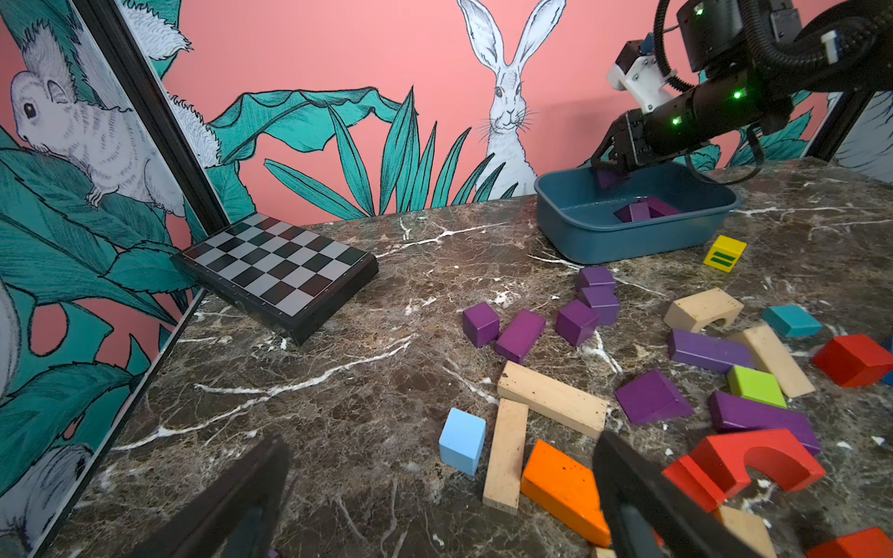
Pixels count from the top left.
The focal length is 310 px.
Q1. which way does the light blue cube located at 466,427 move in the image to get to the dark blue storage bin located at 581,225, up or down?
A1. up

Q2. Say the gripper slides left. Does it end up farther from the light blue cube located at 466,427?
A2. Yes

Q3. which side of the image does the orange block located at 556,481 need to move toward to line up with the gripper?
A3. left

Q4. Should the gripper move to the right or to the left in order to pull away from the dark blue storage bin located at 581,225?
A4. left

Q5. To steer the gripper away from the orange block located at 556,481, which vertical direction in the image is correct?
A5. up

Q6. If the robot picked up the orange block located at 556,481 and set it down at the dark blue storage bin located at 581,225, would the object move farther from the camera or closer to the camera?
A6. farther

Q7. So to get the light blue cube located at 466,427 to the dark blue storage bin located at 581,225, are we moving it closer to the camera or farther from the camera?
A7. farther

